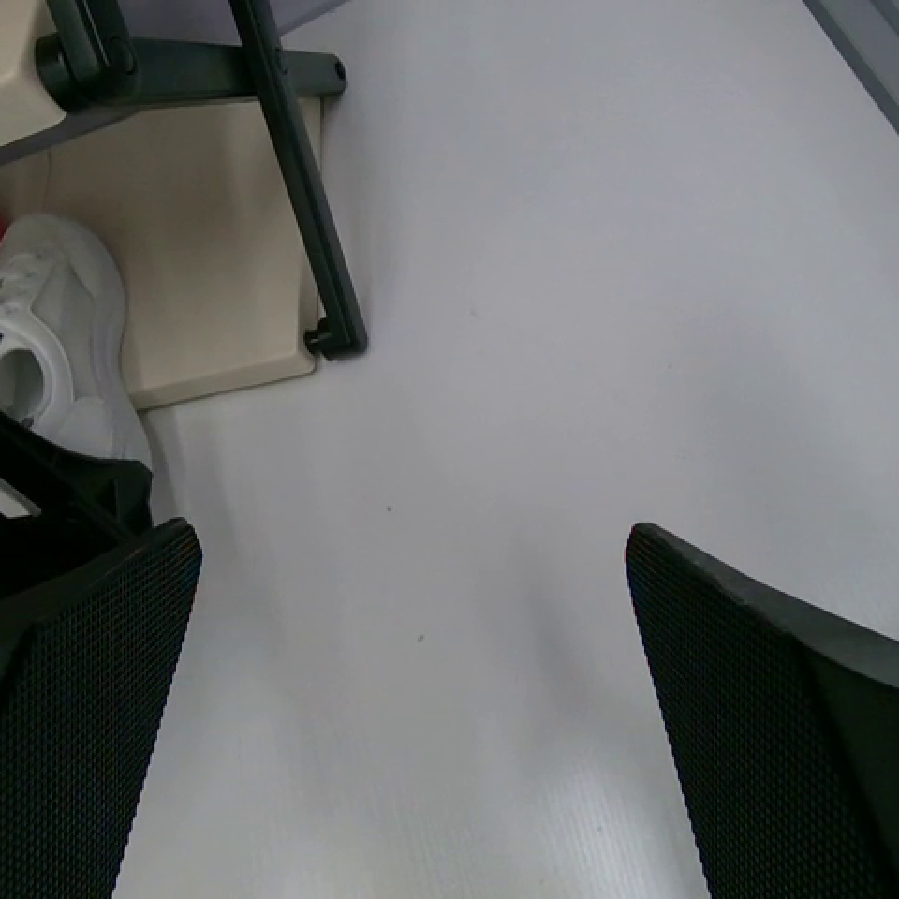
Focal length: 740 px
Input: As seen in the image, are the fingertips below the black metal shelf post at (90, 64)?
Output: yes
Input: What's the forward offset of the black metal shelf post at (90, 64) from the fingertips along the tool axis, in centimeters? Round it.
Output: about 18 cm
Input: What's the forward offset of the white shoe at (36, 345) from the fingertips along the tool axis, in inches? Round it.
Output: about 8 in
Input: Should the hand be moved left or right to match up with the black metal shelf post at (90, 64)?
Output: left
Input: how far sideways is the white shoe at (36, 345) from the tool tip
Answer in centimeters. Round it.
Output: 20 cm to the left
